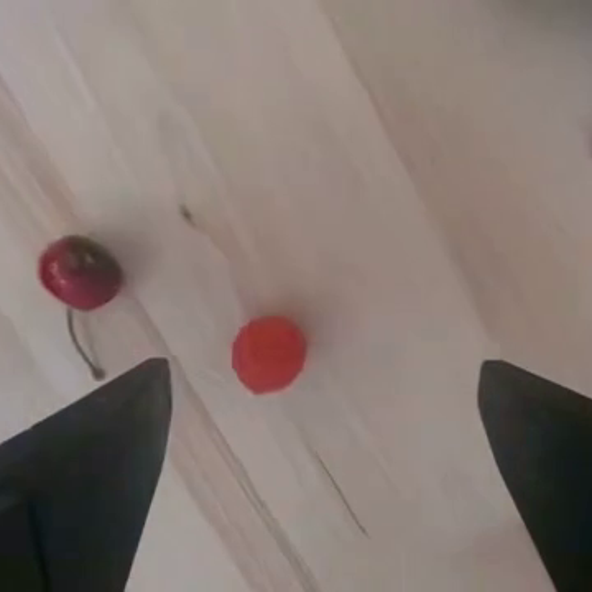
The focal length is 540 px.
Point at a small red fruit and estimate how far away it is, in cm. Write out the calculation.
Position in the image: (268, 352)
Endpoints: (269, 316), (269, 392)
Apparent span = 392 - 316 = 76 px
True span ≈ 2.3 cm
Distance = focal length · true span / apparent span = 540 · 2.3 / 76 = 16.3 cm
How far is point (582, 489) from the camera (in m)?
0.078
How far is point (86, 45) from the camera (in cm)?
15.8
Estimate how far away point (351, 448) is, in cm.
18.2
